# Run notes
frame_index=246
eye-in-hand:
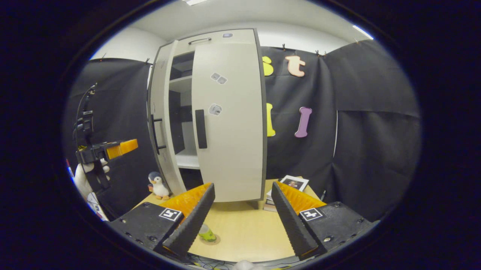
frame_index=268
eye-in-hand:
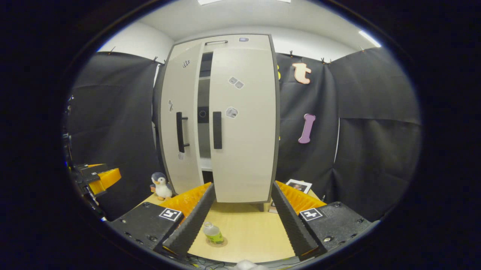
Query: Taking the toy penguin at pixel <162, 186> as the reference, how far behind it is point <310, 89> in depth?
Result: 11.9 inches
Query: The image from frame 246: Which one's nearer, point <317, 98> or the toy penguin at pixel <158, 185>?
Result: the toy penguin at pixel <158, 185>
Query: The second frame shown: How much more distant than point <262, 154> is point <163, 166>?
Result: 22.4 inches
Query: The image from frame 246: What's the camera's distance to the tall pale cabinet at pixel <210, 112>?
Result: 15.9 inches
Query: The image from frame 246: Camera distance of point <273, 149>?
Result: 39.1 inches
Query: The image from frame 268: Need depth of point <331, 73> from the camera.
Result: 30.6 inches
